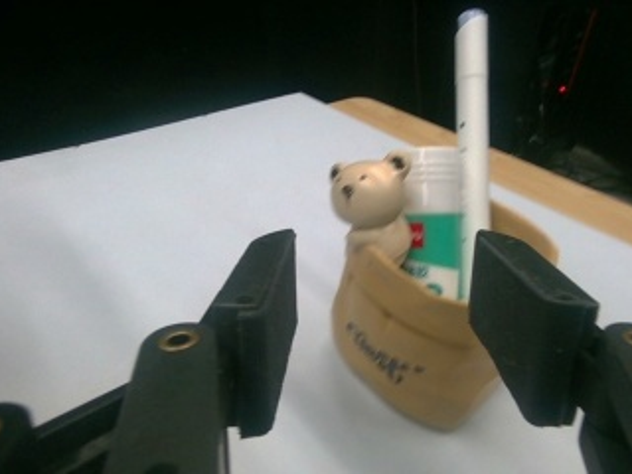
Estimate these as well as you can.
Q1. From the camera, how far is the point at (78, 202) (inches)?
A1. 12.7 in.

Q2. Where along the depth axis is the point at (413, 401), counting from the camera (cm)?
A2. 17.1 cm or so.

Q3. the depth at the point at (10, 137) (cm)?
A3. Depth: 90.6 cm.

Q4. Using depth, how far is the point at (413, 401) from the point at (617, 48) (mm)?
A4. My estimate is 1927 mm.

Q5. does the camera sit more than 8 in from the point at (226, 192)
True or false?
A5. true

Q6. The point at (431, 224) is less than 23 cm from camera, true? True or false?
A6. true

